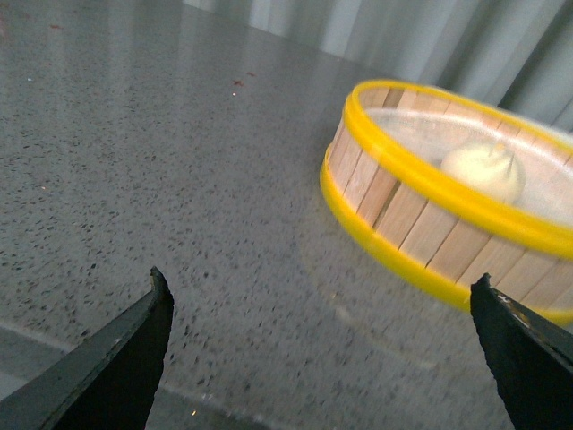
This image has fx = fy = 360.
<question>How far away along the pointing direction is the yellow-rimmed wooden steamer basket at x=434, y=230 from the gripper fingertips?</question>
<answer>About 8.6 cm.</answer>
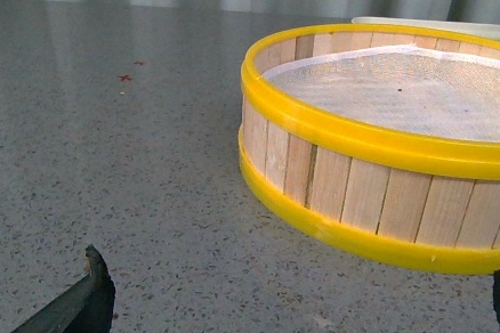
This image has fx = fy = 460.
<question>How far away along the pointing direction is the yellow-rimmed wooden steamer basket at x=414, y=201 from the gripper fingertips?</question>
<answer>About 9.3 cm.</answer>
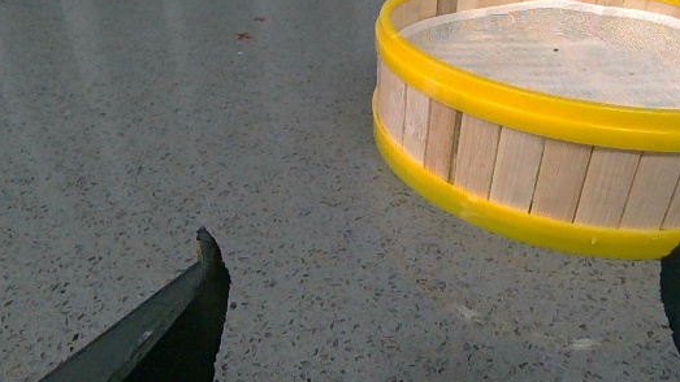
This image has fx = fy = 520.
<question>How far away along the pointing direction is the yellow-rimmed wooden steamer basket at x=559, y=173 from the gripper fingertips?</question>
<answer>About 9.5 cm.</answer>
